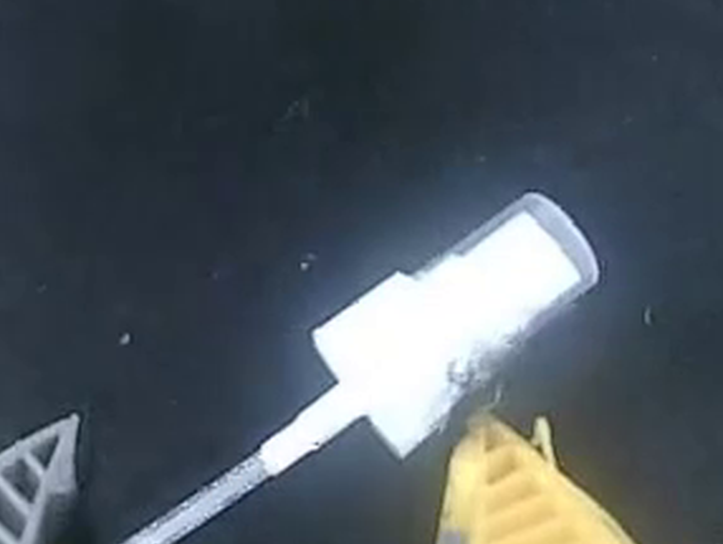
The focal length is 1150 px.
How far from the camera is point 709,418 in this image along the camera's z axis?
19.6 cm

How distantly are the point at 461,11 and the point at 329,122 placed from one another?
0.029 meters

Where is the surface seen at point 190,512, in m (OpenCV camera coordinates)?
(-0.029, 0.041, 0.194)

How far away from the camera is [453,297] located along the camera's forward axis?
0.596 feet

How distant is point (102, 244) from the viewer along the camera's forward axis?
19.7cm

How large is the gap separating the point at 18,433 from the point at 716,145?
12.7cm

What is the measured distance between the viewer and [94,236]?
7.77 inches

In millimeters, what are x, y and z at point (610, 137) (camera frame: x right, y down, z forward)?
(41, -22, 200)

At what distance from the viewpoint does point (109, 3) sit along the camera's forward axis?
201 millimetres

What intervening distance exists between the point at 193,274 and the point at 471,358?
50 millimetres

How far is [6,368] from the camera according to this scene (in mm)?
195

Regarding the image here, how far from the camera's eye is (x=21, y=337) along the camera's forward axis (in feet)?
0.642

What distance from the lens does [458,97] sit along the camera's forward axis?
7.88 inches

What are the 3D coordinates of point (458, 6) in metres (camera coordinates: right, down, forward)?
(0.016, -0.045, 0.201)

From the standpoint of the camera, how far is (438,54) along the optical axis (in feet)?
0.658

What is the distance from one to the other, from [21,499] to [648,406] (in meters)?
0.116

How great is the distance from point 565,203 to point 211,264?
6.0 cm

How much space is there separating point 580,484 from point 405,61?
76mm
